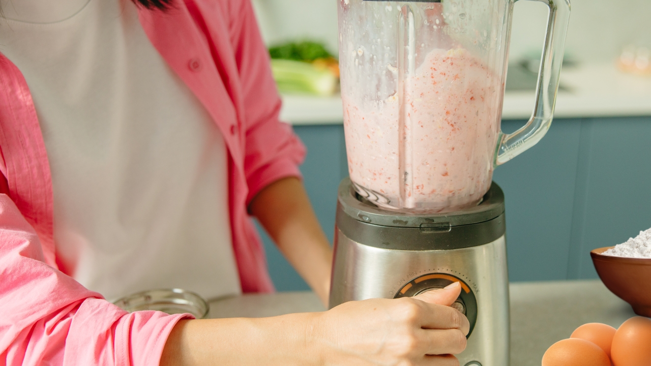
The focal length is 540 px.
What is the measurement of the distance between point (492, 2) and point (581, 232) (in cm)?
136

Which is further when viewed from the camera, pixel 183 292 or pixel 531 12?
pixel 531 12

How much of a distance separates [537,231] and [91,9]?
1413 mm

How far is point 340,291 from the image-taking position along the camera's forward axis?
1.89 ft

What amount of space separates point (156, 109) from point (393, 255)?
0.41 metres

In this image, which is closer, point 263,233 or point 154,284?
point 154,284

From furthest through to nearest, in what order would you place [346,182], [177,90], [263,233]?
1. [263,233]
2. [177,90]
3. [346,182]

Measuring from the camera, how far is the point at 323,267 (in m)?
0.78

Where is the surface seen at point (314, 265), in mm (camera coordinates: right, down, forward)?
(-17, 121, 794)

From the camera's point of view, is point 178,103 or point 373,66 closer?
point 373,66

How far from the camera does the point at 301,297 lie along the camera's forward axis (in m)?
0.77

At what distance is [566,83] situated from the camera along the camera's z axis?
1.73 metres

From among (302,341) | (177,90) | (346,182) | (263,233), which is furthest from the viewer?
(263,233)

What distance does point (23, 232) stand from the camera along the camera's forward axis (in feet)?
1.66

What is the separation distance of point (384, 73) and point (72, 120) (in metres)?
0.40

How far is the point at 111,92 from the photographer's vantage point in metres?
0.70

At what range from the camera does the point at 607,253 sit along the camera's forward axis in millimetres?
584

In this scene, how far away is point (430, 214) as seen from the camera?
1.67 ft

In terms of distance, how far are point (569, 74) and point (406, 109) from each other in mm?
1571

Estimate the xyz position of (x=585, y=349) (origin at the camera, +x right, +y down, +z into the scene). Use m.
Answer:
(0.25, 0.16, 0.52)

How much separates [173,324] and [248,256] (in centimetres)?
43

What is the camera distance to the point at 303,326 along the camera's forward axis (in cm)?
50

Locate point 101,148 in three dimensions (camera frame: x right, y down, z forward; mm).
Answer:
(-285, -44, 693)
